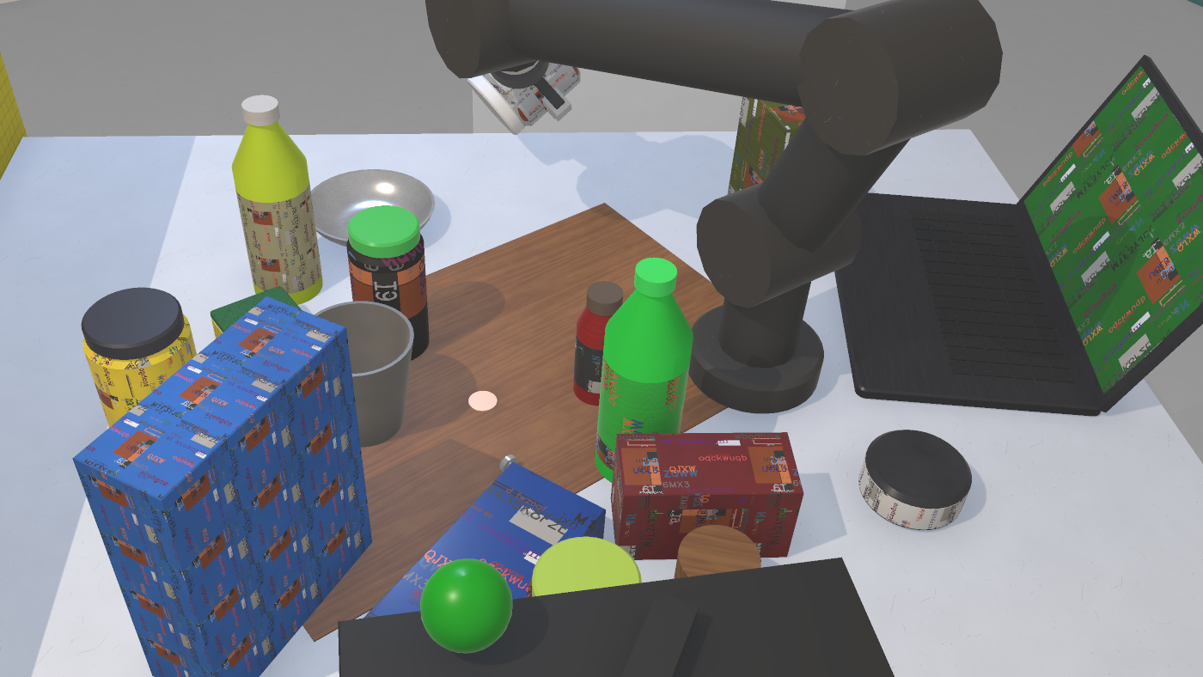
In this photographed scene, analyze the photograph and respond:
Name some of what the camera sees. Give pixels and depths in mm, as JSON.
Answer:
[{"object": "bowl", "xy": [363, 194], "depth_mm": 1185}, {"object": "box", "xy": [234, 494], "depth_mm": 657}]

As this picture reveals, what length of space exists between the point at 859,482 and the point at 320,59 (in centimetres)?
254.4

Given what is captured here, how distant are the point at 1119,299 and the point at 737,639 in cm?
64.0

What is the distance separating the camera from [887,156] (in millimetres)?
786

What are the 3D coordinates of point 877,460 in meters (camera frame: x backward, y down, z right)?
(-0.899, 0.098, 0.222)

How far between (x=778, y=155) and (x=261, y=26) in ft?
8.40

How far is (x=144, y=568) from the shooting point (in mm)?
657

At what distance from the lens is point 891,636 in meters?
0.81

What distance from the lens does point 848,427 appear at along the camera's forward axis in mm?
976

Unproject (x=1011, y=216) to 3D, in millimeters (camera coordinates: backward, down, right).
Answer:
(-1222, -134, 448)

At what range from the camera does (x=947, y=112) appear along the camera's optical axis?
0.74 meters

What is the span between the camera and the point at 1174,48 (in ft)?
11.35

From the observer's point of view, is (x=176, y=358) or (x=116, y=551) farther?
(x=176, y=358)

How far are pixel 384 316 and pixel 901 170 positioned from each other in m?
0.68

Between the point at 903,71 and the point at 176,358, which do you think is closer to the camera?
the point at 903,71

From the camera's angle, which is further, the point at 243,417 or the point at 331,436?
the point at 331,436

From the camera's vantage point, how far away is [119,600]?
80.0 cm

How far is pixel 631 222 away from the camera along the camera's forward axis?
1.19 metres
